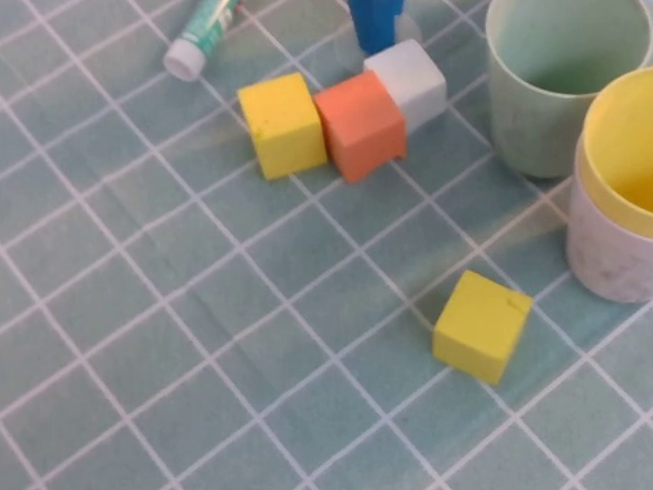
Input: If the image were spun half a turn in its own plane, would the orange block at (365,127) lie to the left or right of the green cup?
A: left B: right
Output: B
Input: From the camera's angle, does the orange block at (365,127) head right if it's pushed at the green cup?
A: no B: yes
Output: B
